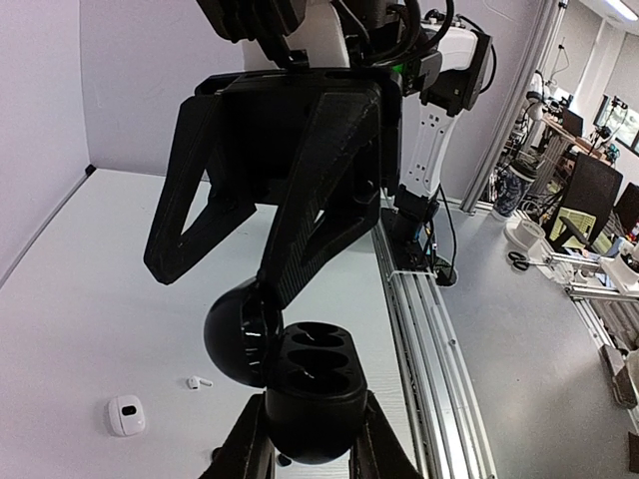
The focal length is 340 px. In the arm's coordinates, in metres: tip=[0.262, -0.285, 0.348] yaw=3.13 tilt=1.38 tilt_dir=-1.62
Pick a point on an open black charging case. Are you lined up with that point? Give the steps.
Open black charging case: pixel (315, 390)
Spot straight below the gripper: (309, 409)
Offset right in the image ≈ -0.003 m
Offset up in the image ≈ -0.009 m, after correcting for the viewing angle (in raw pixels, the point is above the landing spot)
Image right, in the arm's axes = (cos(yaw), sin(yaw)) = (cos(3.13), sin(3.13)) = (-1.000, 0.012)
Image up, in the arm's axes = (-sin(yaw), cos(yaw)) = (-0.012, -1.000)
Move = offset right × image right + offset up × image up = -0.003 × (-1.000, 0.012) + (-0.009) × (-0.012, -1.000) = (0.003, 0.009) m
Goal = tip + move = (0.262, -0.285) + (0.003, 0.009) = (0.265, -0.276) m
Length of the move = √(0.003² + 0.009²) = 0.009 m
Lined up (within 0.02 m)? 0.009 < 0.02, so yes
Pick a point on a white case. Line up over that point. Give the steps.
White case: pixel (127, 413)
Spot straight below the gripper: (309, 409)
Offset right in the image ≈ -0.178 m
Offset up in the image ≈ 0.097 m
Image right, in the arm's axes = (cos(yaw), sin(yaw)) = (cos(3.13), sin(3.13)) = (-1.000, 0.012)
Image up, in the arm's axes = (-sin(yaw), cos(yaw)) = (-0.012, -1.000)
Move = offset right × image right + offset up × image up = -0.178 × (-1.000, 0.012) + 0.097 × (-0.012, -1.000) = (0.177, -0.099) m
Goal = tip + move = (0.262, -0.285) + (0.177, -0.099) = (0.439, -0.384) m
Length of the move = √(0.177² + (-0.099)²) = 0.203 m
Already lined up (within 0.02 m)? 0.203 ≥ 0.02, so no
